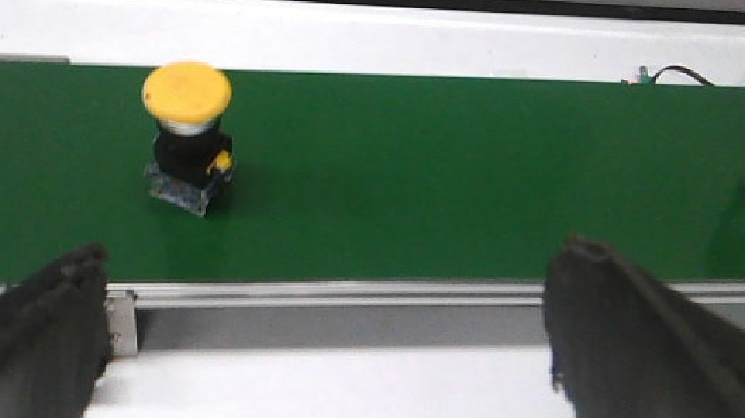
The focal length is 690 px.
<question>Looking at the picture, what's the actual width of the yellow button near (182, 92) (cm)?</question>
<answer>Looks like 3.8 centimetres.</answer>
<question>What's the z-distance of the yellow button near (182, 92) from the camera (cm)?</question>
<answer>Approximately 29.8 centimetres.</answer>
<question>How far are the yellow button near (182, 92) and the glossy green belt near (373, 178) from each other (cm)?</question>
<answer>My estimate is 12.6 centimetres.</answer>
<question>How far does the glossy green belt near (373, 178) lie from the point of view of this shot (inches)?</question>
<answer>Its depth is about 14.9 inches.</answer>
